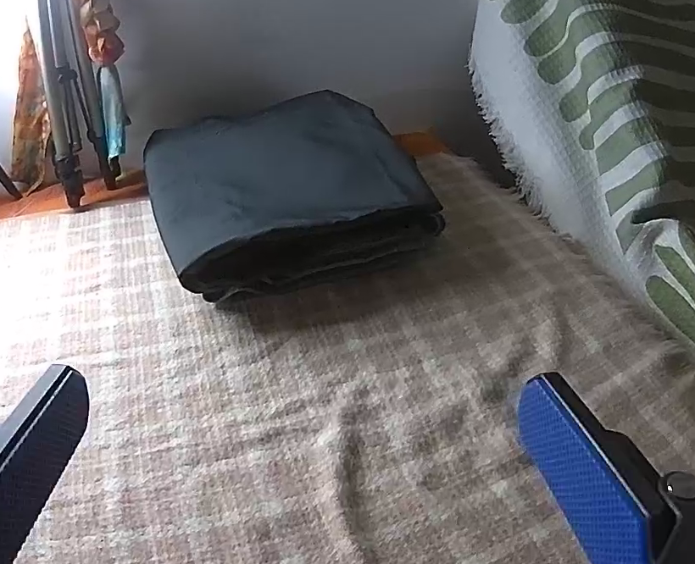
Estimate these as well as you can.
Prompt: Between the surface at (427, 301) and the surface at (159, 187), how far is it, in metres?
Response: 0.270 metres

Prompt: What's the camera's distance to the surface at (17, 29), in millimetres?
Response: 437 millimetres

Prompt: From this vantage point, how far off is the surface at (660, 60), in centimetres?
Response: 50.7 centimetres

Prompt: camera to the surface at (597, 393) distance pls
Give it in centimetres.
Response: 37.4 centimetres

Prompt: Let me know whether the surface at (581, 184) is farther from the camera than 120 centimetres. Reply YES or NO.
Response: NO

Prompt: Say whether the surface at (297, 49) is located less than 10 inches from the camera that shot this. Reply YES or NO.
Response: NO

